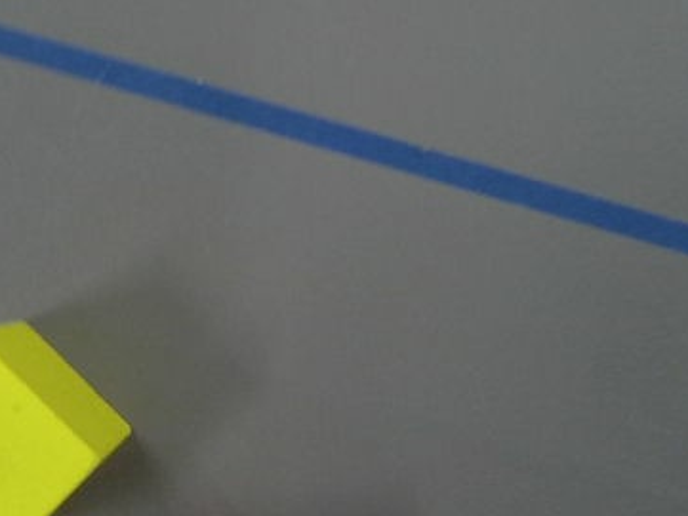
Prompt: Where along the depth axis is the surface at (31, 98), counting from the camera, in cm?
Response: About 28 cm.

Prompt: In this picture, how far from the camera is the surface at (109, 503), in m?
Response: That's 0.28 m.

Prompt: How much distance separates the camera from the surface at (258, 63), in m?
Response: It's about 0.29 m away.

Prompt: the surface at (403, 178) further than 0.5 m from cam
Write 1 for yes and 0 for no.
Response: 0

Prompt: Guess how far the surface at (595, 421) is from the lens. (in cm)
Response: 29 cm or so.

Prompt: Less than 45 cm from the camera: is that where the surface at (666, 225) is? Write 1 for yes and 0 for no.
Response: 1

